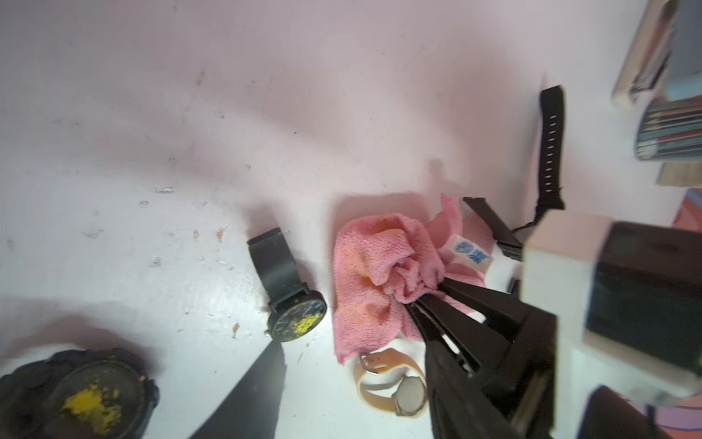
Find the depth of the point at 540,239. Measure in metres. Approximately 0.098 metres
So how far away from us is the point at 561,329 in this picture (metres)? Approximately 0.098 metres
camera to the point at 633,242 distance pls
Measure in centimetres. Approximately 8.7 centimetres
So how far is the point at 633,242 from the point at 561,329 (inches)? Approximately 1.5 inches
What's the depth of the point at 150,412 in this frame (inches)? Approximately 5.1 inches
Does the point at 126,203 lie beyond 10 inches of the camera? No
